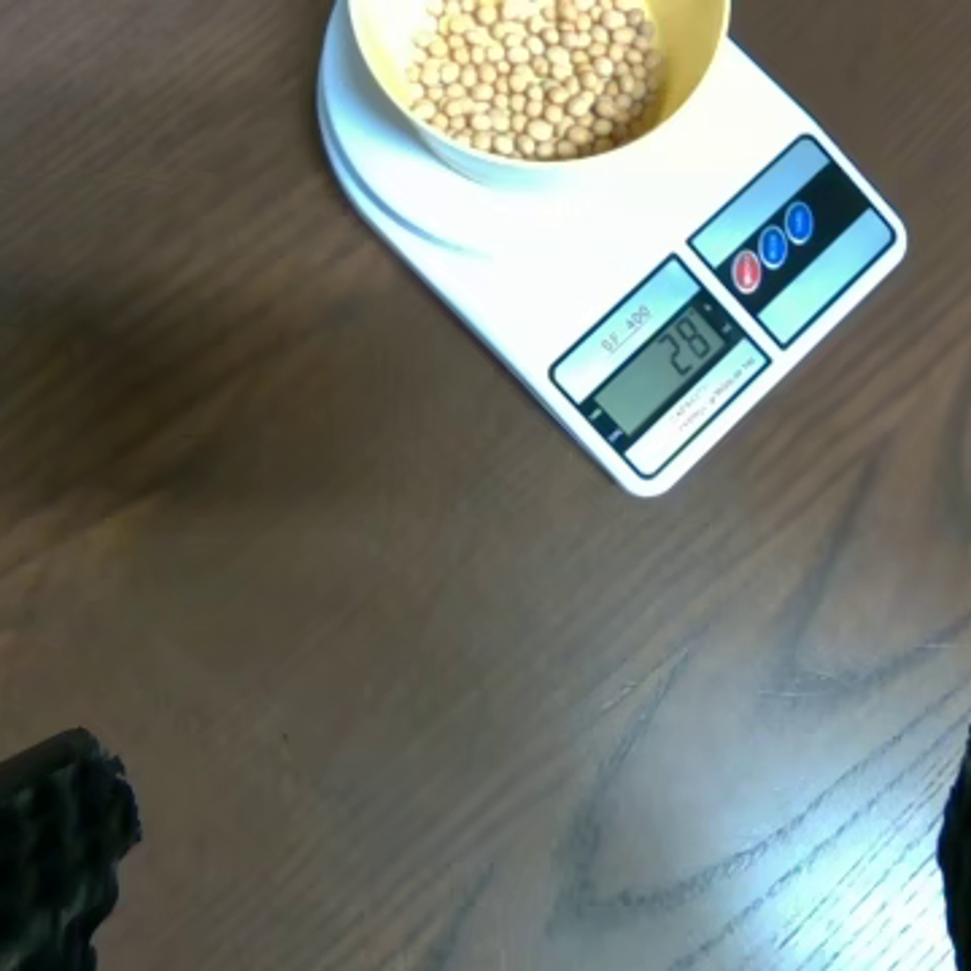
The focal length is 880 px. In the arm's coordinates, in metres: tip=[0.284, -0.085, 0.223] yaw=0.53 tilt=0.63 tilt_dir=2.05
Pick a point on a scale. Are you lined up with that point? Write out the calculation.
Scale: at (654, 287)
Where the gripper would land if lowered vertically: (514, 684)
Gap right in the image ≈ 0.049 m
Gap up in the image ≈ 0.146 m
Image right, in the arm's axes = (cos(yaw), sin(yaw)) = (cos(0.53), sin(0.53)) = (0.863, 0.506)
Image up, in the arm's axes = (-sin(yaw), cos(yaw)) = (-0.506, 0.863)
Move = gap right × image right + gap up × image up = 0.049 × (0.863, 0.506) + 0.146 × (-0.506, 0.863) = (-0.032, 0.151) m
Goal = tip + move = (0.284, -0.085) + (-0.032, 0.151) = (0.252, 0.066) m
Length of the move = √((-0.032)² + 0.151²) = 0.154 m
Lined up (within 0.02 m)? 0.154 ≥ 0.02, so no
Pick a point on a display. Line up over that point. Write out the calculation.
Display: at (683, 349)
Where the gripper would land if lowered vertically: (514, 684)
Gap right in the image ≈ 0.060 m
Gap up in the image ≈ 0.125 m
Image right, in the arm's axes = (cos(yaw), sin(yaw)) = (cos(0.53), sin(0.53)) = (0.863, 0.506)
Image up, in the arm's axes = (-sin(yaw), cos(yaw)) = (-0.506, 0.863)
Move = gap right × image right + gap up × image up = 0.060 × (0.863, 0.506) + 0.125 × (-0.506, 0.863) = (-0.011, 0.138) m
Goal = tip + move = (0.284, -0.085) + (-0.011, 0.138) = (0.273, 0.053) m
Length of the move = √((-0.011)² + 0.138²) = 0.138 m
Already lined up (within 0.02 m)? 0.138 ≥ 0.02, so no
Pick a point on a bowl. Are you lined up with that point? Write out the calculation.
Bowl: at (389, 52)
Where the gripper would land if lowered vertically: (514, 684)
Gap right in the image ≈ -0.046 m
Gap up in the image ≈ 0.208 m
Image right, in the arm's axes = (cos(yaw), sin(yaw)) = (cos(0.53), sin(0.53)) = (0.863, 0.506)
Image up, in the arm's axes = (-sin(yaw), cos(yaw)) = (-0.506, 0.863)
Move = gap right × image right + gap up × image up = -0.046 × (0.863, 0.506) + 0.208 × (-0.506, 0.863) = (-0.145, 0.156) m
Goal = tip + move = (0.284, -0.085) + (-0.145, 0.156) = (0.139, 0.071) m
Length of the move = √((-0.145)² + 0.156²) = 0.213 m
Lined up (within 0.02 m)? 0.213 ≥ 0.02, so no
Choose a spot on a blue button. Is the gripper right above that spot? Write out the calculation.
Blue button: at (797, 219)
Where the gripper would land if lowered vertically: (514, 684)
Gap right in the image ≈ 0.104 m
Gap up in the image ≈ 0.176 m
Image right, in the arm's axes = (cos(yaw), sin(yaw)) = (cos(0.53), sin(0.53)) = (0.863, 0.506)
Image up, in the arm's axes = (-sin(yaw), cos(yaw)) = (-0.506, 0.863)
Move = gap right × image right + gap up × image up = 0.104 × (0.863, 0.506) + 0.176 × (-0.506, 0.863) = (0.001, 0.205) m
Goal = tip + move = (0.284, -0.085) + (0.001, 0.205) = (0.285, 0.120) m
Length of the move = √(0.001² + 0.205²) = 0.205 m
Lined up (within 0.02 m)? 0.205 ≥ 0.02, so no
